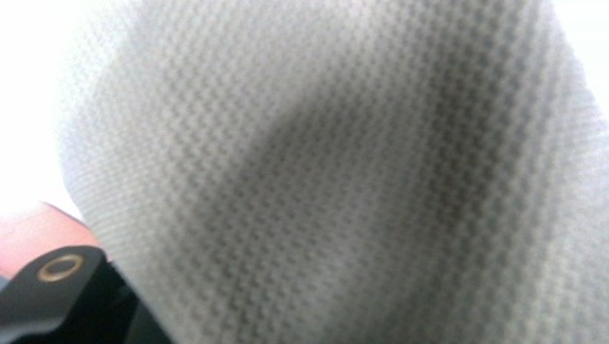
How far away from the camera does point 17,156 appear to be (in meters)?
0.220

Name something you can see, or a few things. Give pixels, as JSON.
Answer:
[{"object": "woven cloth", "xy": [345, 165]}]

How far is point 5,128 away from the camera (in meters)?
0.214
